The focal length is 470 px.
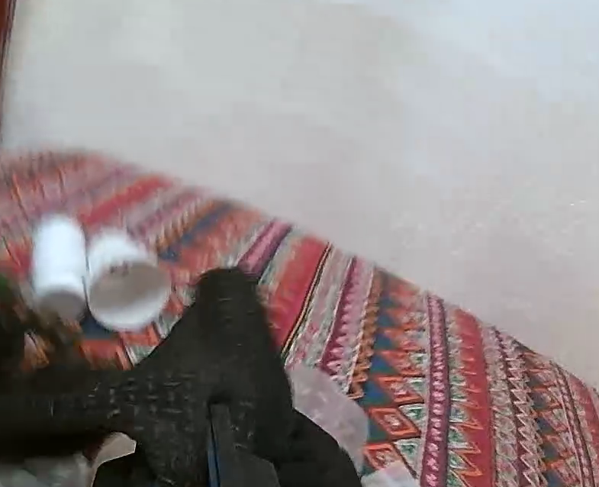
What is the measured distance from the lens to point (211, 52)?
0.589 m

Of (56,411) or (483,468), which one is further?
(483,468)

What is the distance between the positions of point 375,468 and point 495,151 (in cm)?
41.6

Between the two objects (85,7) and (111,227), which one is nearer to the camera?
(111,227)

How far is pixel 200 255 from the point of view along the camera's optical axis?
1.541 feet

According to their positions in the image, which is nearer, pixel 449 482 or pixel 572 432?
pixel 449 482

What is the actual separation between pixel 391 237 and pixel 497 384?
0.783ft

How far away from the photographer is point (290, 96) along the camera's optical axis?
0.591 m

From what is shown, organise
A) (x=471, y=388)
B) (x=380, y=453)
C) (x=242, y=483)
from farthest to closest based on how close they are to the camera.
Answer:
(x=471, y=388)
(x=380, y=453)
(x=242, y=483)

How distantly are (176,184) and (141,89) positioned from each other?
0.520ft

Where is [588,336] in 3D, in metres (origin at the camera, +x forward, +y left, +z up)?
(0.604, -0.446, -0.118)

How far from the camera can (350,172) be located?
0.610m

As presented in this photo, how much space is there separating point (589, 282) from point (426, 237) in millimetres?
258

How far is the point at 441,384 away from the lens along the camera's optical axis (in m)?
0.440

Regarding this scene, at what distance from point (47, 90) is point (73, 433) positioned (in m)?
0.722

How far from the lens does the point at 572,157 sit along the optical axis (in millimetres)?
535

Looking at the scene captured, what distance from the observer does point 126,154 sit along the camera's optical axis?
2.196ft

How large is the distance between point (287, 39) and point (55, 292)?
1.408 feet

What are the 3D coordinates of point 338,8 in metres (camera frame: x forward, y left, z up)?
(0.537, -0.062, 0.292)

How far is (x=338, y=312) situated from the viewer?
478 mm

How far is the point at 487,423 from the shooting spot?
414 millimetres

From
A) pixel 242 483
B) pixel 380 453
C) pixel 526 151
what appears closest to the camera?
pixel 242 483

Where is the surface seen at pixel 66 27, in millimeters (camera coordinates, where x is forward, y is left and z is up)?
(609, 335, 347)
